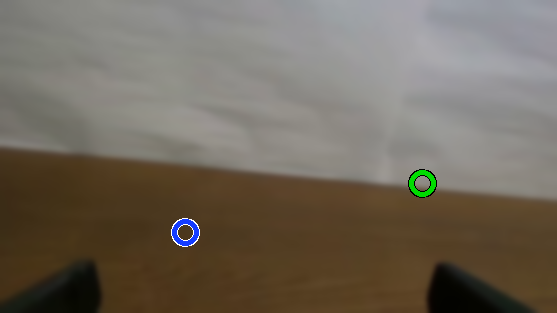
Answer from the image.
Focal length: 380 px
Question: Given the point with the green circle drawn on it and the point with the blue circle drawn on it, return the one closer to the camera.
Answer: The point with the blue circle drawn on it.

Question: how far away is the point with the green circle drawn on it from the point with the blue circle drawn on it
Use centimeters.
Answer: ~45.5 cm.

